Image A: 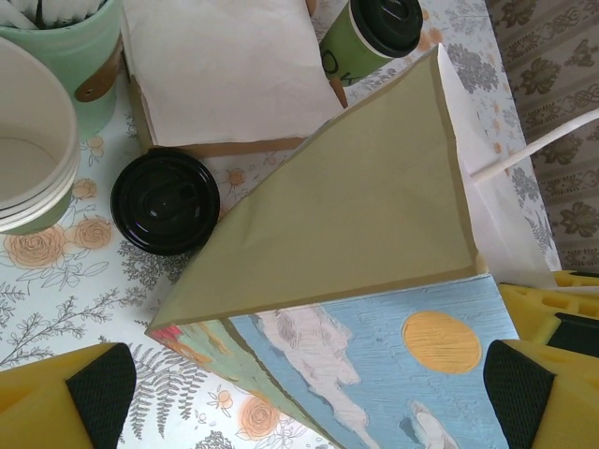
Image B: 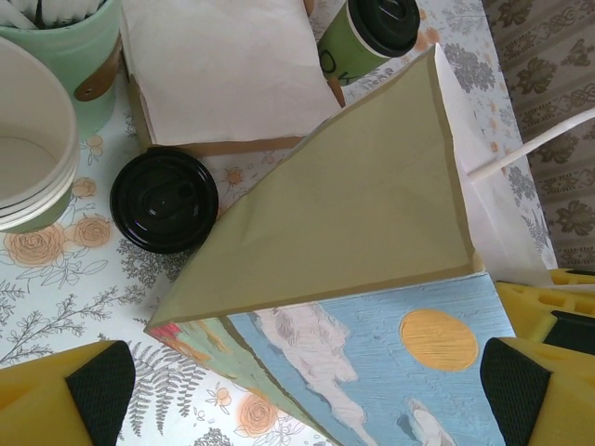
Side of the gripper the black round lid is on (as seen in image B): left
